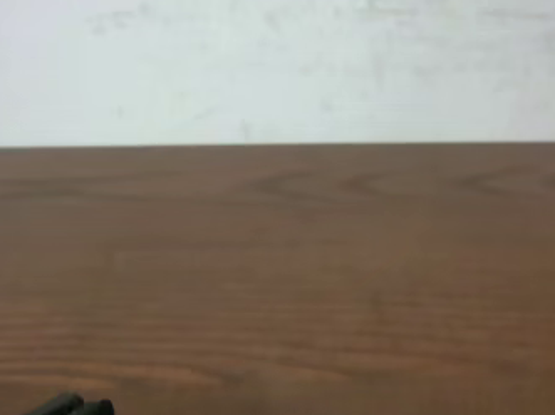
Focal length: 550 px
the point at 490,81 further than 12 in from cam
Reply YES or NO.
YES
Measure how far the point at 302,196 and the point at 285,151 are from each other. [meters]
around 0.109 m
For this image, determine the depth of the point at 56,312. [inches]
around 15.3 in
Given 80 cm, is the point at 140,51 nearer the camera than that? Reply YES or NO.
YES
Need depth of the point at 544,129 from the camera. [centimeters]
around 59.6 cm
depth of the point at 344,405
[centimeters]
around 29.7 cm
